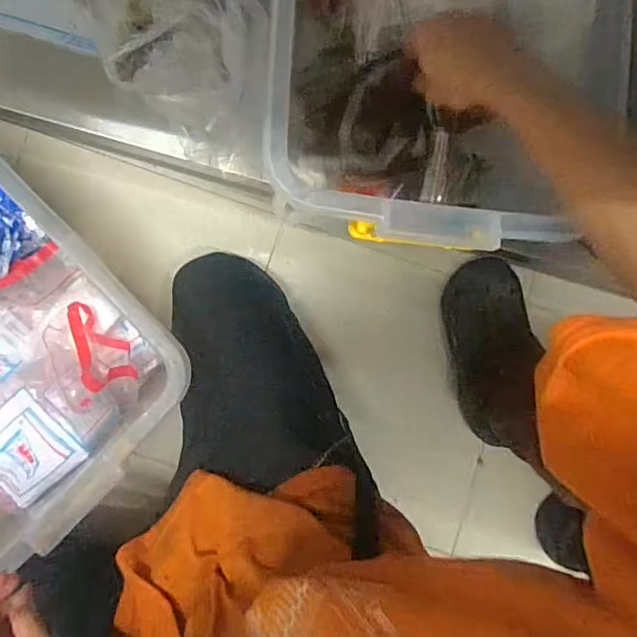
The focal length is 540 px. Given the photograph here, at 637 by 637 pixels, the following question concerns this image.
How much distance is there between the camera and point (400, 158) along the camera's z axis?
22.41 inches

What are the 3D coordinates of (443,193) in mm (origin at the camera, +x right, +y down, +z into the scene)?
(128, -132, 573)

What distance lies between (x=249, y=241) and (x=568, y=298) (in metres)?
0.475

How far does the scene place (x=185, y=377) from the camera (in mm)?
539

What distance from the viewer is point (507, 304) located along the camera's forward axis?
0.807 metres

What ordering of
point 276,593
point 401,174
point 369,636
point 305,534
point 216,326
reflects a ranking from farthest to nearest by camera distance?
point 216,326 > point 401,174 > point 305,534 > point 276,593 > point 369,636

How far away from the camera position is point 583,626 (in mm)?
256

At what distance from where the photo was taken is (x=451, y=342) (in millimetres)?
843

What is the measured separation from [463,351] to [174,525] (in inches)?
18.83

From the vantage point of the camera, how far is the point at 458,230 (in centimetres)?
44.6

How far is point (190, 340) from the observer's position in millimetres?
665

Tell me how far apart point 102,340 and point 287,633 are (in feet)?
1.339

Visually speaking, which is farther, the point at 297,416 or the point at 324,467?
the point at 297,416

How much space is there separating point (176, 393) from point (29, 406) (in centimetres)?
19.9

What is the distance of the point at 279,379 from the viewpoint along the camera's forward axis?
630 millimetres

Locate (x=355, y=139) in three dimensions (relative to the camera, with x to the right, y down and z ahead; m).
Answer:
(0.035, -0.179, 0.532)

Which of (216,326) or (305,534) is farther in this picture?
(216,326)

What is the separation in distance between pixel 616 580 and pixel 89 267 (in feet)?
1.545

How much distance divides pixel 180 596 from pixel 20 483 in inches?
10.26

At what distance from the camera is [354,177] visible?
1.868 feet

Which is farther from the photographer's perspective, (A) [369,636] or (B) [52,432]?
(B) [52,432]

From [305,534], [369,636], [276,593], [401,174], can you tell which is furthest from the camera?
[401,174]

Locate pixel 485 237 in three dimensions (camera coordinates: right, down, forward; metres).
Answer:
(0.129, -0.066, 0.440)
